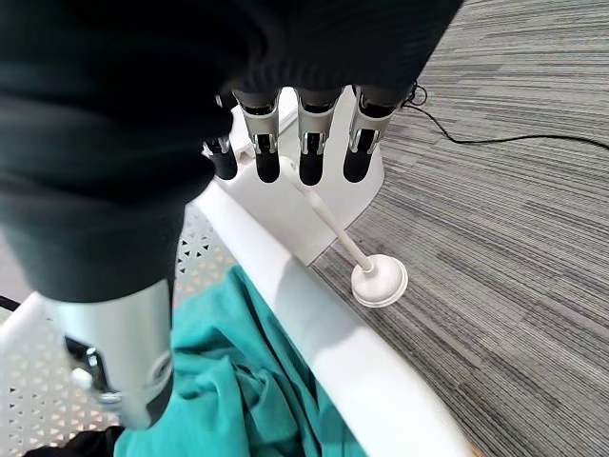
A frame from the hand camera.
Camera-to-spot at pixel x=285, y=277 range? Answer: 0.136 m
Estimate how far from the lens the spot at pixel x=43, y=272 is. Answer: 0.062 m
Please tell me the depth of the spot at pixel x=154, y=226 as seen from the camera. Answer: 0.068 m
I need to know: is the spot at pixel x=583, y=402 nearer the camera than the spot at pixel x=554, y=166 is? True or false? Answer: True
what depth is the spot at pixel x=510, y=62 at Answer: 0.879 m
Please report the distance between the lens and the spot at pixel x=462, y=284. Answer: 0.607 m
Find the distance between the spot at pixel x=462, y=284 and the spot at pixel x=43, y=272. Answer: 0.681 m
